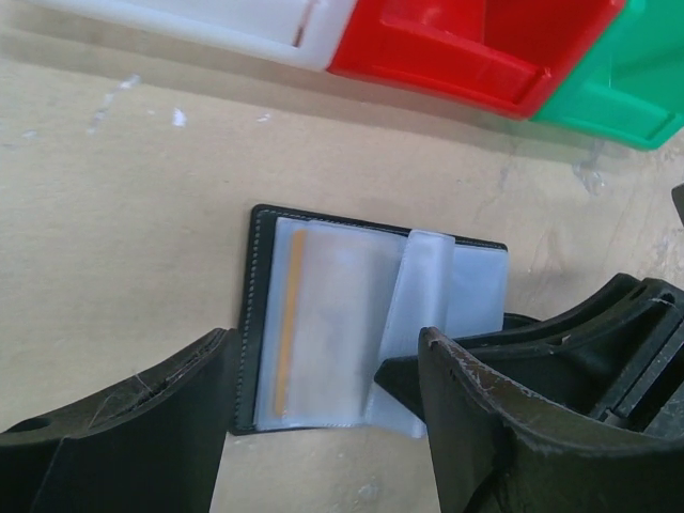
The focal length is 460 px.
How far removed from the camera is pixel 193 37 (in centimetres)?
16.6

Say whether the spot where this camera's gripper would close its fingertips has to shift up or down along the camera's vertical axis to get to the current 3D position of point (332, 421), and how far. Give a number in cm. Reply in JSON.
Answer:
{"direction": "down", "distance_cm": 5.3}

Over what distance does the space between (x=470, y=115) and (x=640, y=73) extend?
13.5 cm

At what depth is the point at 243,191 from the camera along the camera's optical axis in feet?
0.671

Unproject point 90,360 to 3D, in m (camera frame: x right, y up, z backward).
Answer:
(-0.098, -0.041, -0.180)

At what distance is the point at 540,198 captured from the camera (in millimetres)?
294

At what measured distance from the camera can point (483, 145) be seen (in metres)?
0.269

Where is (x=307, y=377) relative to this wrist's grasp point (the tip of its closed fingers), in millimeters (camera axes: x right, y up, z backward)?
(-11, -30, -64)

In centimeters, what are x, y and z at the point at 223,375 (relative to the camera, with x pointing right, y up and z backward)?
(-3.3, -3.4, -12.9)

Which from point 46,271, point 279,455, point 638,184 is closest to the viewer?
point 46,271

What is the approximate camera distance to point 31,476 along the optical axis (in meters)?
0.051

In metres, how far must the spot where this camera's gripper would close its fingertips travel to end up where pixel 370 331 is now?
0.075

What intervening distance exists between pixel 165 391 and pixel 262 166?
0.136 meters

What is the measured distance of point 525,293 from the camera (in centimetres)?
29.1

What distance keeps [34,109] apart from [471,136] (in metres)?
0.211

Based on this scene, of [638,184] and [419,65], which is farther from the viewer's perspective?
[638,184]

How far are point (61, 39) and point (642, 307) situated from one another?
23.3cm

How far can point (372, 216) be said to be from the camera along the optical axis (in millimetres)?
236

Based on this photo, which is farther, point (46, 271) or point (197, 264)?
point (197, 264)

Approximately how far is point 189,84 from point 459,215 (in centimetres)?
15.6

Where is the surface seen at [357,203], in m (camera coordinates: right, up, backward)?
(0.008, 0.026, -0.231)

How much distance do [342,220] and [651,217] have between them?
0.277 metres

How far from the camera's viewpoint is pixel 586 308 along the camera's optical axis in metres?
0.207

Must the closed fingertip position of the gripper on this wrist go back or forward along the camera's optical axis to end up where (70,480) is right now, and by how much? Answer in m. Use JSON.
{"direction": "back", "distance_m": 0.090}

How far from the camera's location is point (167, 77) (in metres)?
0.188

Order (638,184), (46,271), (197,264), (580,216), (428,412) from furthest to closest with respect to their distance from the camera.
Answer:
(638,184) → (580,216) → (197,264) → (46,271) → (428,412)

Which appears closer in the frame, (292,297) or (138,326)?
(138,326)
